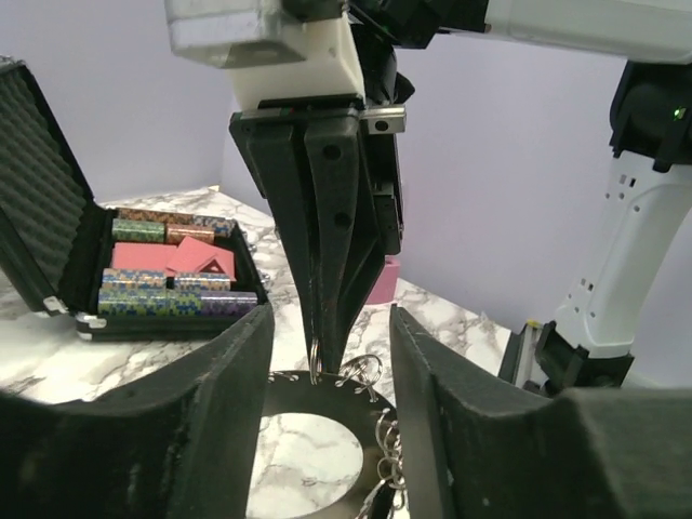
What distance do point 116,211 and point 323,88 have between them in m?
0.573

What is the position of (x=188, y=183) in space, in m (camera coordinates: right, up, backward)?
(-0.349, 0.177, -0.920)

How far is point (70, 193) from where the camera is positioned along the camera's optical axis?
1.894ft

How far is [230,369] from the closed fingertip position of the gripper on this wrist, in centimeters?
6.0

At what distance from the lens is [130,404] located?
0.064 m

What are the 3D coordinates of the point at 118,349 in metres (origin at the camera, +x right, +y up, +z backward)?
(-0.243, -0.090, -0.443)

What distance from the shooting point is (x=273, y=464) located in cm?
37.5

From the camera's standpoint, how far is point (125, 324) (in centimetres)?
44.2

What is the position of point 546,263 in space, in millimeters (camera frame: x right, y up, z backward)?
(346, 2, -737)

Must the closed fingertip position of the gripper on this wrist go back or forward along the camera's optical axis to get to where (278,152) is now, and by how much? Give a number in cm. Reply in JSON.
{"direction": "forward", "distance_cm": 3.3}

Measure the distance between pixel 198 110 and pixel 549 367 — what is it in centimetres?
78.0

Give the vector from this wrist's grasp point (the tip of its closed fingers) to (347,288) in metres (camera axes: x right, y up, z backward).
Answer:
(0.006, 0.007, -0.069)

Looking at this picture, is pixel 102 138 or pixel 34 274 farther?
pixel 102 138

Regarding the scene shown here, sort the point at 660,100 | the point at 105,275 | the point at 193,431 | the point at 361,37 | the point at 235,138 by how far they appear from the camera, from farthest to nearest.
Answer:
1. the point at 105,275
2. the point at 660,100
3. the point at 361,37
4. the point at 235,138
5. the point at 193,431

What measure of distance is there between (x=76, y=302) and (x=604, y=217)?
1.716 ft

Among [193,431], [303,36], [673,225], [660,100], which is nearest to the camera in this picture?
[193,431]

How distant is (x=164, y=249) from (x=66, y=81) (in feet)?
0.942

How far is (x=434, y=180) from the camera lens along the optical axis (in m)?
0.780

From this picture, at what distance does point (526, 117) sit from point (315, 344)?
24.78 inches

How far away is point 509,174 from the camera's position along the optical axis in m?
0.720

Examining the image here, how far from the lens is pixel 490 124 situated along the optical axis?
27.99 inches

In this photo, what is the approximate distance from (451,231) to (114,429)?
2.564 feet

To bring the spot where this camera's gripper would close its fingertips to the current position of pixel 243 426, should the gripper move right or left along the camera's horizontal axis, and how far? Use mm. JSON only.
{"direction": "left", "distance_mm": 20}

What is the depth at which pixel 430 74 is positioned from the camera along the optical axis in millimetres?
728

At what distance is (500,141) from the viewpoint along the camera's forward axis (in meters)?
0.712

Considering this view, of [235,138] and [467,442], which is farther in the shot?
[235,138]
